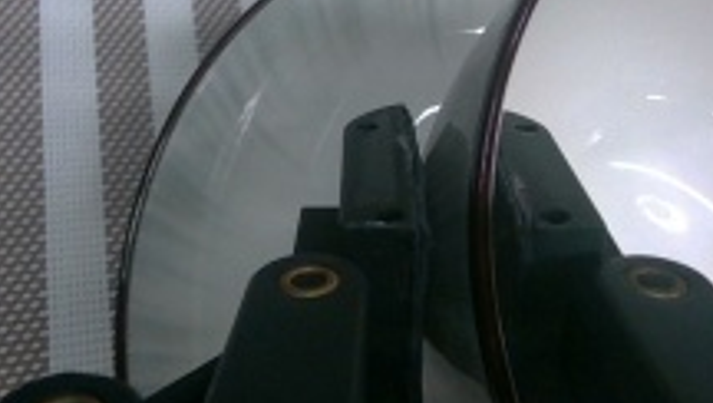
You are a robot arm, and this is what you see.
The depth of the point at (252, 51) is 5.3 inches.
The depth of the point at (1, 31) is 6.2 inches.
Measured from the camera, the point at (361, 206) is 3.3 inches away.
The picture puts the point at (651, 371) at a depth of 2.4 inches.
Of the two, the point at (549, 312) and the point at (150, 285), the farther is the point at (150, 285).
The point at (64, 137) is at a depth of 6.0 inches.
